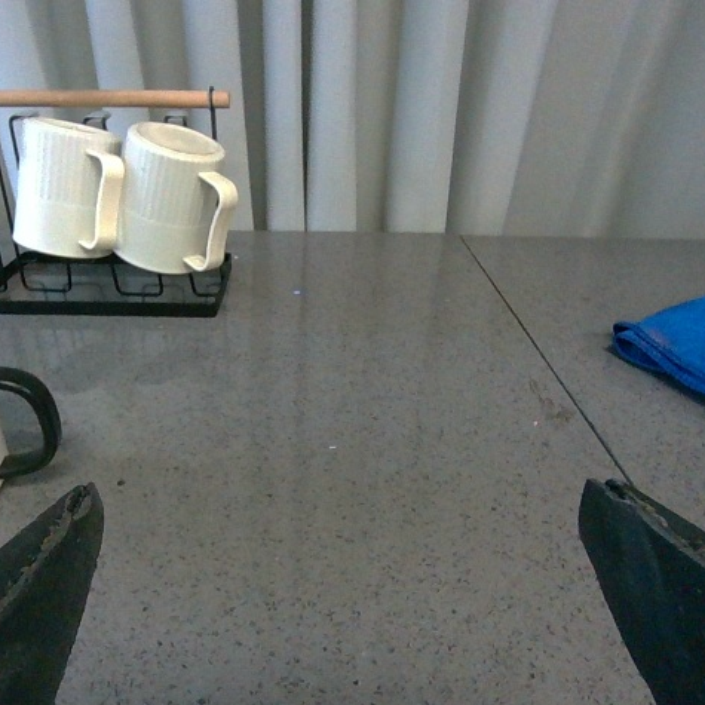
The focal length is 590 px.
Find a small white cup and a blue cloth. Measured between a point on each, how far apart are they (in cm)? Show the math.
Small white cup: at (71, 166), depth ≈ 45.5 cm
Blue cloth: at (695, 342), depth ≈ 43.7 cm
Gap across the image ≈ 49.0 cm
Depth gap = 45.5 − 43.7 = 1.8 cm
Distance = √(gap across the image² + depth gap²) = √(49.0² + 1.8²) = 49.0 cm
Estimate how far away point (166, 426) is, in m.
0.387
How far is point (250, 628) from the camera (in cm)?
25.7
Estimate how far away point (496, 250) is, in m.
0.693
